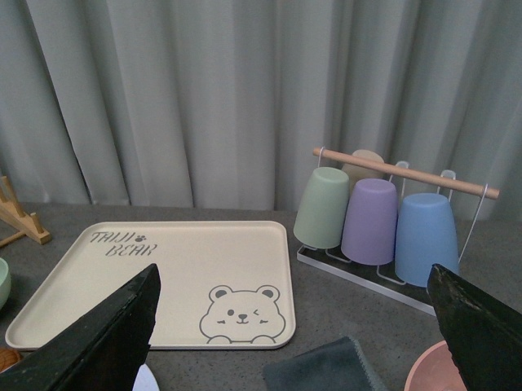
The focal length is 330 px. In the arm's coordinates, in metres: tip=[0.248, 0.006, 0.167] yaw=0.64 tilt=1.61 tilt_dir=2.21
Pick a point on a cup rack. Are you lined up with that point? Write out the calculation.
Cup rack: pixel (406, 173)
Where the gripper would land if it went straight down: below the image
Offset right in the image ≈ 0.185 m
Offset up in the image ≈ 0.330 m
Image right, in the arm's axes = (cos(yaw), sin(yaw)) = (cos(0.64), sin(0.64)) = (0.802, 0.597)
Image up, in the arm's axes = (-sin(yaw), cos(yaw)) = (-0.597, 0.802)
Move = offset right · image right + offset up · image up = 0.185 · (0.802, 0.597) + 0.330 · (-0.597, 0.802) = (-0.049, 0.375) m
New position = tip + move = (0.248, 0.006) + (-0.049, 0.375) = (0.199, 0.381) m
Distance to move = √((-0.049)² + 0.375²) = 0.378 m
Lined up (within 0.02 m)? 0.378 ≥ 0.02, so no
